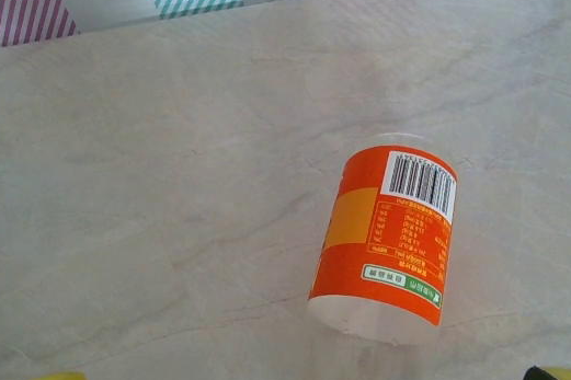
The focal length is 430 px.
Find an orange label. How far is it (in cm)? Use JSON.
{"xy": [385, 253], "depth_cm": 17.2}
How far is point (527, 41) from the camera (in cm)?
32.5
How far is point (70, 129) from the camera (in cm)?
34.7
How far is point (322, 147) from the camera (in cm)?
29.3
